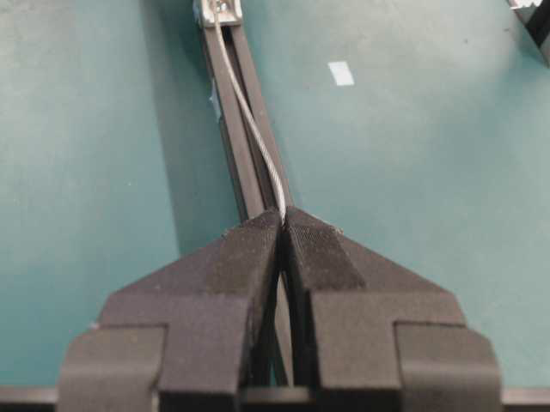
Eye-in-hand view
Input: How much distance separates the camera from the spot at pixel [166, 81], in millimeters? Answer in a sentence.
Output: Along the camera's viewing axis, the spot at pixel [166, 81] is 303 mm out.
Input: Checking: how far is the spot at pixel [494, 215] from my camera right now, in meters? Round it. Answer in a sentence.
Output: The depth of the spot at pixel [494, 215] is 0.28 m.
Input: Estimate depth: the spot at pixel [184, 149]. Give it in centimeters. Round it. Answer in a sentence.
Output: From the lens, the spot at pixel [184, 149] is about 28 cm away.
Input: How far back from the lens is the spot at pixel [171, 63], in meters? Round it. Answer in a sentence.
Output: Along the camera's viewing axis, the spot at pixel [171, 63] is 0.31 m out.
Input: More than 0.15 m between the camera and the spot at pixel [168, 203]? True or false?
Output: True
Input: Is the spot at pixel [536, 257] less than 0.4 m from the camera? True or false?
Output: True
